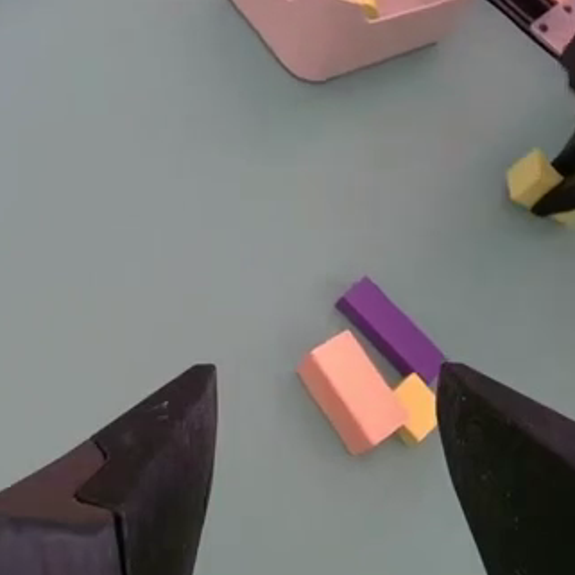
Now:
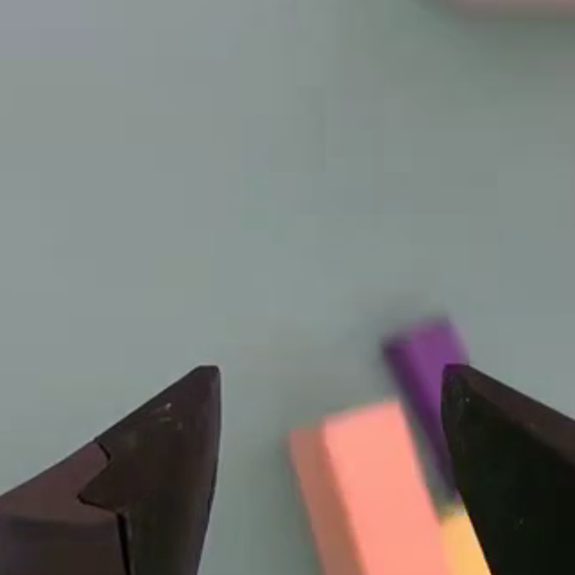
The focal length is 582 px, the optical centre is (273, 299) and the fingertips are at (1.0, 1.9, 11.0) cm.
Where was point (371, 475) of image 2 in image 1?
[345, 372]
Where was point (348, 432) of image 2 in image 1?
[324, 352]
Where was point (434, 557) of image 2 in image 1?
[395, 406]
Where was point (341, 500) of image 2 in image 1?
[334, 392]
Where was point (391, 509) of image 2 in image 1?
[362, 388]
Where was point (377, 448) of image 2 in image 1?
[343, 357]
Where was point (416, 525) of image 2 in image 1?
[380, 395]
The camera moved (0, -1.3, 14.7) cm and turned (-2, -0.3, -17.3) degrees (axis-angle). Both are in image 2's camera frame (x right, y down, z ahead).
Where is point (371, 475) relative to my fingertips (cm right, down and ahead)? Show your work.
Match in image 1: (345, 372)
Lens distortion: small
Without the rotation = (345, 372) rotated by (2, 0.3, 17.3) degrees = (326, 370)
Disparity in y = 370 - 475 = -105 px
Pixels from centre = 370 - 299 = 71 px
Depth = (focal length × move down - pixels from centre × move ahead) / disparity = (582 × (-1.3) - 71 × 14.7) / (-105) = (-756.6 - 1043.7) / (-105) = -1800.3 / (-105) = 17.1 cm
Right of the camera = (x - centre x) × depth / focal length = (371 - 273) × 17.1 / 582 = 2.9 cm
Down from the camera = (y - centre y) × depth / focal length = (475 - 299) × 17.1 / 582 = 5.2 cm
From the fingertips = (right, down, depth) - fingertips = (2.9, 5.2, 17.1) - (1.0, 1.9, 11.0) = (1.9, 3.3, 6.1) cm
Between the fingers? no
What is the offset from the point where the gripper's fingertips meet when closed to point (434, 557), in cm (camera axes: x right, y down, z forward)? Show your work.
Match in image 1: (395, 406)
Lens distortion: small
Without the rotation = (395, 406) rotated by (2, 0.3, 17.3) degrees = (363, 417)
Disparity in y = 417 - 557 = -140 px
Pixels from centre = 417 - 299 = 118 px
Depth = (focal length × move down - pixels from centre × move ahead) / disparity = (582 × (-1.3) - 118 × 14.7) / (-140) = (-756.6 - 1734.6) / (-140) = -2491.2 / (-140) = 17.8 cm
Right of the camera = (x - centre x) × depth / focal length = (434 - 273) × 17.8 / 582 = 4.9 cm
Down from the camera = (y - centre y) × depth / focal length = (557 - 299) × 17.8 / 582 = 7.9 cm
From the fingertips = (right, down, depth) - fingertips = (4.9, 7.9, 17.8) - (1.0, 1.9, 11.0) = (3.9, 6.0, 6.8) cm
Between the fingers? no
